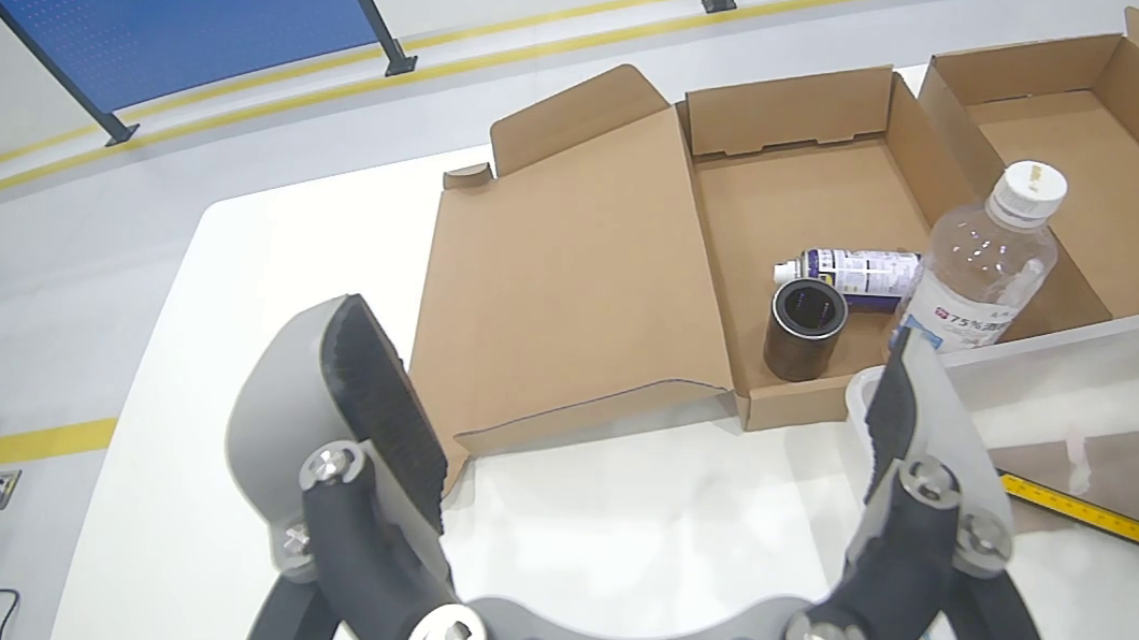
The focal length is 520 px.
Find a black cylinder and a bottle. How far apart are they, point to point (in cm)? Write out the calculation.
Black cylinder: pixel (806, 314), depth: about 37.3 cm
Bottle: pixel (988, 258), depth: about 27.7 cm
Gap in the image plane: about 7.7 cm
Depth gap = 37.3 - 27.7 = 9.6 cm
Straight-line distance = sqrt(gap in the image plane^2 + depth gap^2) = sqrt(7.7^2 + 9.6^2) = 12.3 cm
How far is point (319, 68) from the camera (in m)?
2.379
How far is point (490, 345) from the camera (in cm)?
43.4
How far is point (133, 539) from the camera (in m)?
0.394
